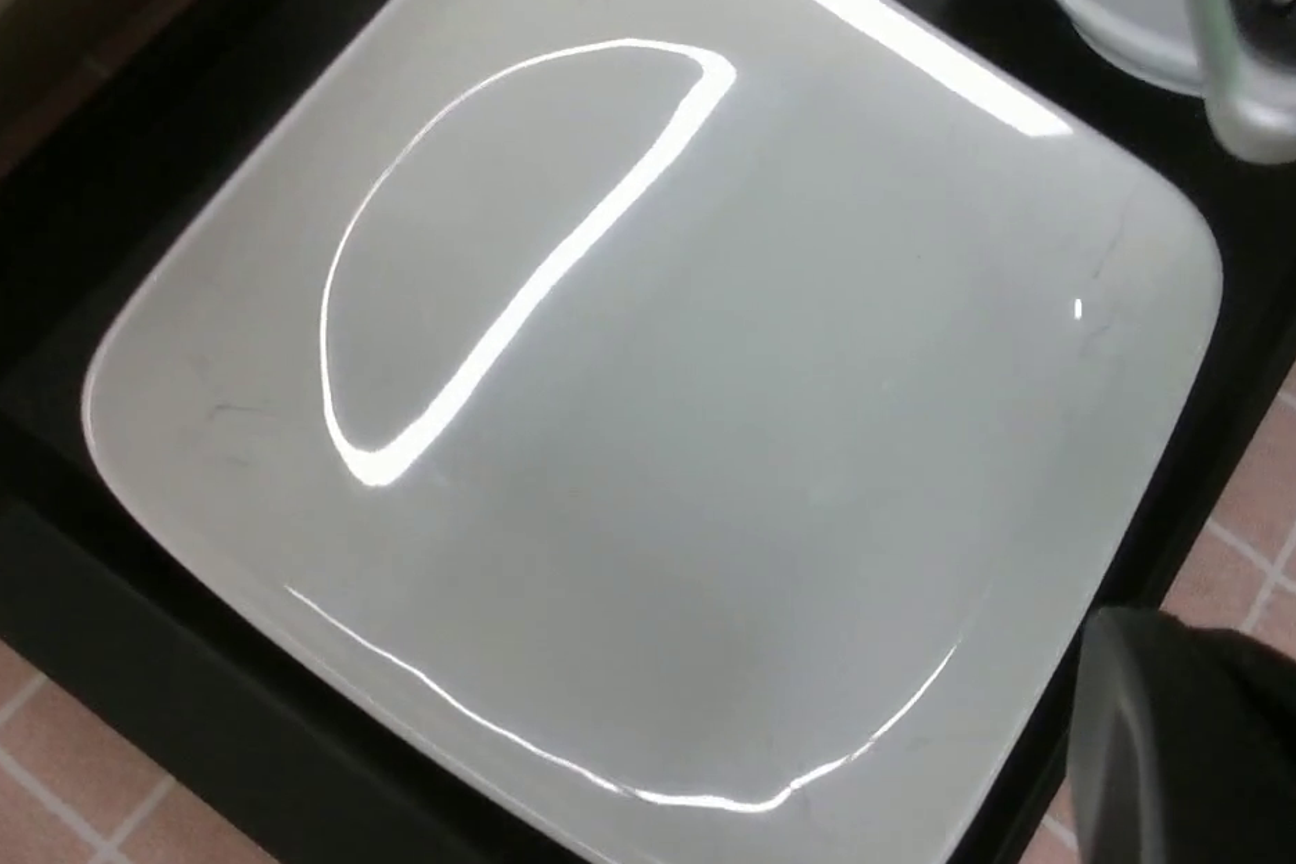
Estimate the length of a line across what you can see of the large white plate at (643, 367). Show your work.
Real size ≈ 24.2 cm
Edges: (426, 750), (904, 12)
Apparent size = √((904 - 426)² + (750 - 12)²) = 879 px
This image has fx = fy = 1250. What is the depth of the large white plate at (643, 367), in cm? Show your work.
Distance = focal length · real size / apparent size = 1250 · 24.2 / 879 = 34.4 cm
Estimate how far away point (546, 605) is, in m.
0.31
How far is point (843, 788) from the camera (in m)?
0.30
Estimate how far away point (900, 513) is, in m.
0.33
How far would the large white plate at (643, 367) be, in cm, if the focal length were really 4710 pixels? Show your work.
Distance = focal length · real size / apparent size = 4710 · 24.2 / 879 = 129.7 cm
